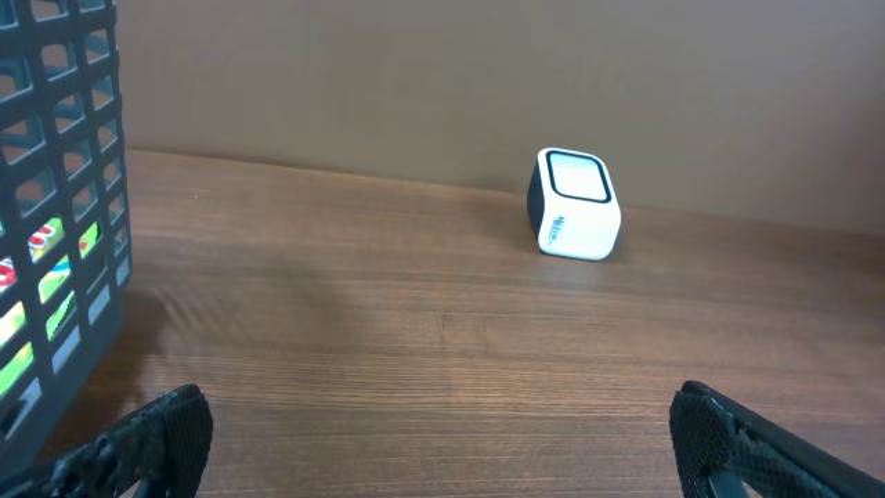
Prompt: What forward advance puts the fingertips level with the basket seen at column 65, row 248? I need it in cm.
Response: around 13.4 cm

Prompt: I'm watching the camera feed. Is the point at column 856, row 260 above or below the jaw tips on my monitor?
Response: above

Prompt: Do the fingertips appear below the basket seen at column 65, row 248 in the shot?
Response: yes

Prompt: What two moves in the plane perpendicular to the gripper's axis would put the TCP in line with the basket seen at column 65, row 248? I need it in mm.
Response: left: 194 mm, then down: 28 mm

